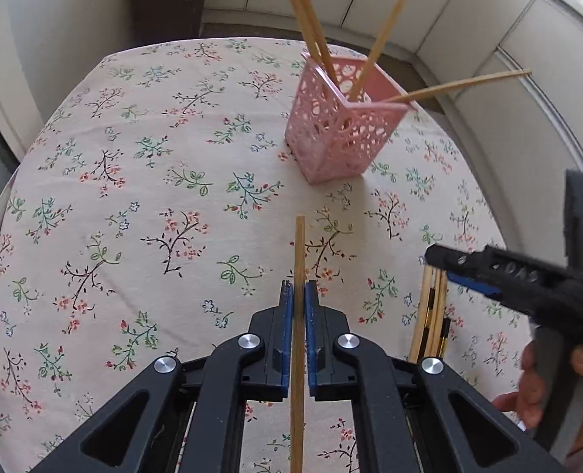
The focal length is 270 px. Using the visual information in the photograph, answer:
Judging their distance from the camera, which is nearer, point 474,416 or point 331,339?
point 474,416

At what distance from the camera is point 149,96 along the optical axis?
252 mm

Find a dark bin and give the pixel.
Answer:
(170, 4)

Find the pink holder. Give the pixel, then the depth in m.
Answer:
(340,130), 0.190 m

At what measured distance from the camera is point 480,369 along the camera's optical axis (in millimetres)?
212

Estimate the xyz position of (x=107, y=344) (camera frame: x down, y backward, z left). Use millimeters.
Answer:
(81, -153, 135)

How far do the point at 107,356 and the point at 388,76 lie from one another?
12.79 inches

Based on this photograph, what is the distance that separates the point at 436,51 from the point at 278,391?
1.314m

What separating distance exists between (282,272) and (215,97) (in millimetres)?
212

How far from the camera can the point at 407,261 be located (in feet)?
0.802

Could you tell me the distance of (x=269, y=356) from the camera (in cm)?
7.6

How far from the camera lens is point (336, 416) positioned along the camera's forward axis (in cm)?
17.2

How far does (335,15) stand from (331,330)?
1.198 meters

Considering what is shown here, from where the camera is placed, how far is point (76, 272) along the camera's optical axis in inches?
6.49

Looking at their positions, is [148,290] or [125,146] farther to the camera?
[125,146]

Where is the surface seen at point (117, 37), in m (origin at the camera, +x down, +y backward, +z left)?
(-0.594, -0.513, 0.542)

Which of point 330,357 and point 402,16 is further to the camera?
point 402,16

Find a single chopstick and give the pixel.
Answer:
[299,331]

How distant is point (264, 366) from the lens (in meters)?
0.072

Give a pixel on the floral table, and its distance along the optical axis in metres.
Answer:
(127, 200), 0.201 metres

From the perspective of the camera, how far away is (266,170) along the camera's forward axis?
248 millimetres
